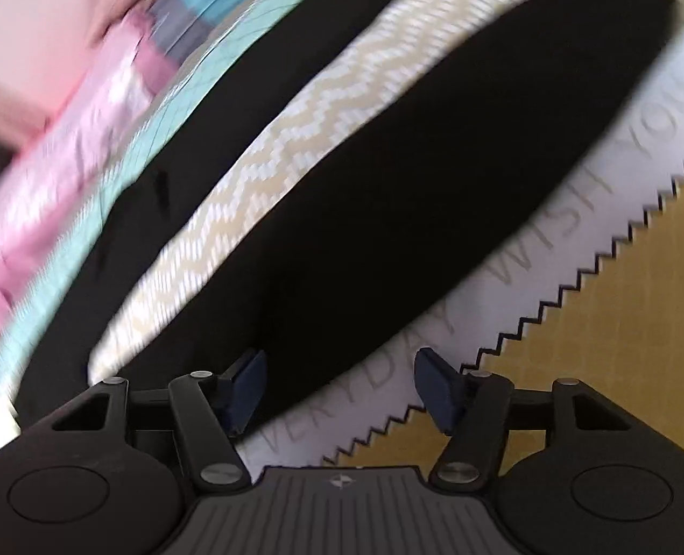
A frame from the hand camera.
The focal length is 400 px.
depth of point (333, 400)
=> Estimated at 18.8 centimetres.
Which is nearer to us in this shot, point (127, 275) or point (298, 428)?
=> That would be point (298, 428).
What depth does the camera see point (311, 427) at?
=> About 19.1 centimetres from the camera.
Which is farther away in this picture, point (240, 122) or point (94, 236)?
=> That's point (94, 236).
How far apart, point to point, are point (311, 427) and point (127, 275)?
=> About 27.3 centimetres, straight-line.
